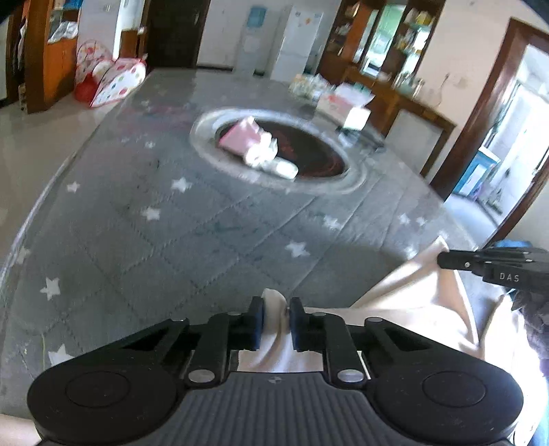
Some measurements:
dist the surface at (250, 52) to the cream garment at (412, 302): 433.2cm.
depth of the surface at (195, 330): 8.8cm.
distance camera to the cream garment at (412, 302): 22.3cm.
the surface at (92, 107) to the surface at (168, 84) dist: 227.5cm.
